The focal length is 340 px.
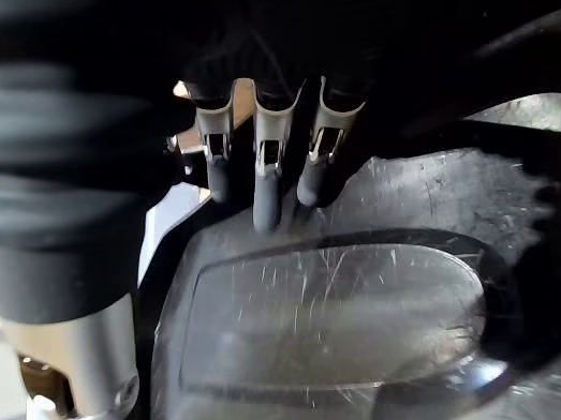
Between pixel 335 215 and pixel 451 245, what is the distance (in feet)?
0.157

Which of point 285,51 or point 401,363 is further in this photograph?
point 401,363

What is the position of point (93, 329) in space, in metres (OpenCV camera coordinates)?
(-0.040, 0.025, 0.067)

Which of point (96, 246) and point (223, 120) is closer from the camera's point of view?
point (96, 246)

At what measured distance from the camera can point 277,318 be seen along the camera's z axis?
158mm

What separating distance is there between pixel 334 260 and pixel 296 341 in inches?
1.54

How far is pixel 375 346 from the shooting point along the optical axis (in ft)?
0.414

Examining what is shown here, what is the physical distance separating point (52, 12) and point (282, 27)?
0.125ft

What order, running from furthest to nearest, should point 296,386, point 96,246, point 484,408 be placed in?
point 296,386 > point 484,408 > point 96,246

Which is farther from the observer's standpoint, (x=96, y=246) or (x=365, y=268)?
(x=365, y=268)

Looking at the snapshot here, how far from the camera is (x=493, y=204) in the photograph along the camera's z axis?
0.119 m

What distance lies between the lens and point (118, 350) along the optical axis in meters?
0.074

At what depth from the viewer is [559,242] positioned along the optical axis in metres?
0.106

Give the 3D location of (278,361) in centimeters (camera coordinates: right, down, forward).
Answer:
(-0.1, 6.9, 14.9)

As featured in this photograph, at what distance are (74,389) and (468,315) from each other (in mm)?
116

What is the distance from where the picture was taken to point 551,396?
0.312 feet

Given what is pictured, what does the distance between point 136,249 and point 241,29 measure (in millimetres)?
46

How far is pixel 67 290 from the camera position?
0.060 meters

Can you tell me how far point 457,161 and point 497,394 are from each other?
0.252ft

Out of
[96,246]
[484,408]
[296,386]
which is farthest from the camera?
[296,386]

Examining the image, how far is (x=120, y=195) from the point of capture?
0.188 ft

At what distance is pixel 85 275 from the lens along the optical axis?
60 mm

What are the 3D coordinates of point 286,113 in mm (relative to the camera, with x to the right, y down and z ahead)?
(2, -34, 121)
